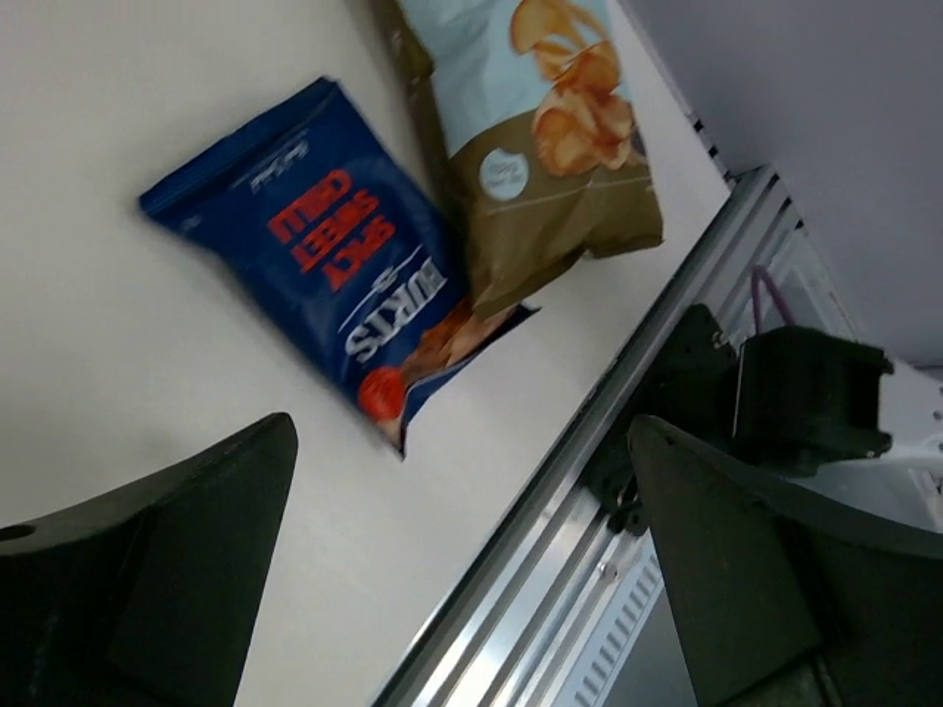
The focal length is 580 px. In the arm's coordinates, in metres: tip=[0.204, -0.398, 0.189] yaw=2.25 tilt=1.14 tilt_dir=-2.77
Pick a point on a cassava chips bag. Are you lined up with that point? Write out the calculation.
Cassava chips bag: at (545, 134)
Spot straight below the gripper: (279, 446)
Offset right in the picture: about 0.112 m
Offset up in the picture: about 0.172 m
Picture right, in the arm's axes = (cos(yaw), sin(yaw)) = (cos(2.25), sin(2.25)) = (-0.628, 0.778)
Picture up, in the arm's axes = (-sin(yaw), cos(yaw)) = (-0.778, -0.628)
Move = offset right * picture right + offset up * picture up = 0.112 * (-0.628, 0.778) + 0.172 * (-0.778, -0.628) = (-0.204, -0.021) m
Goal = tip + move = (0.204, -0.398) + (-0.204, -0.021) = (0.000, -0.419) m
Length of the move = sqrt((-0.204)^2 + (-0.021)^2) = 0.205 m
Lined up (within 0.02 m)? 0.205 >= 0.02, so no
